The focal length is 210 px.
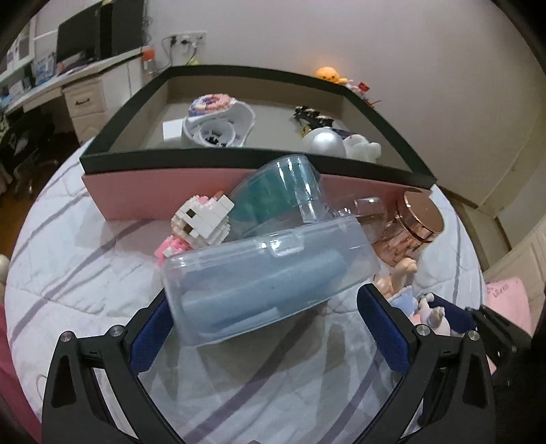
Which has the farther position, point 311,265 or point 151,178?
point 151,178

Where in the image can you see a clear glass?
[365, 212]

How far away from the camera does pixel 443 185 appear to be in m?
1.65

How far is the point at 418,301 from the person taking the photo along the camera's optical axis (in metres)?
0.12

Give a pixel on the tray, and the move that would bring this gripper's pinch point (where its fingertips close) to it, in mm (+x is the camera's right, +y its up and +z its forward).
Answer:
(137,191), offset (-81, 55, -19)

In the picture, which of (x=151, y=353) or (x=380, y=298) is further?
(x=380, y=298)

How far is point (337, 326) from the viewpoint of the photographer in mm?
114

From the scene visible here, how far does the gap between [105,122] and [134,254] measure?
110.0 centimetres

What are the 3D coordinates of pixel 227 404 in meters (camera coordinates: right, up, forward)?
(-0.021, -0.091, 0.077)

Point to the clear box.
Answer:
(266, 283)

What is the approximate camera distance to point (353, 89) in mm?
972

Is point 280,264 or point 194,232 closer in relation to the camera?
point 280,264

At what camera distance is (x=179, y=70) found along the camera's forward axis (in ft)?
0.73

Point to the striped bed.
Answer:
(85, 273)

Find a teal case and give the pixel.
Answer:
[276,195]

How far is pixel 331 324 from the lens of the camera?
0.12 m

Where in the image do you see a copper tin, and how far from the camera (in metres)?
[416, 222], 0.118 metres

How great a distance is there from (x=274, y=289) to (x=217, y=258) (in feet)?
0.07

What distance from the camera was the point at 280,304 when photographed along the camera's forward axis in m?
0.07

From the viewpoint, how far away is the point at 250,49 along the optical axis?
91.6cm

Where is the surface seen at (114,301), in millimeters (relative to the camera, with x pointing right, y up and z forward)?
(-92, -46, 95)

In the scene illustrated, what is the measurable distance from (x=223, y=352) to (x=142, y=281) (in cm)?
6.3

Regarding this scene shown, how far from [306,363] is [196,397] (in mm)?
63
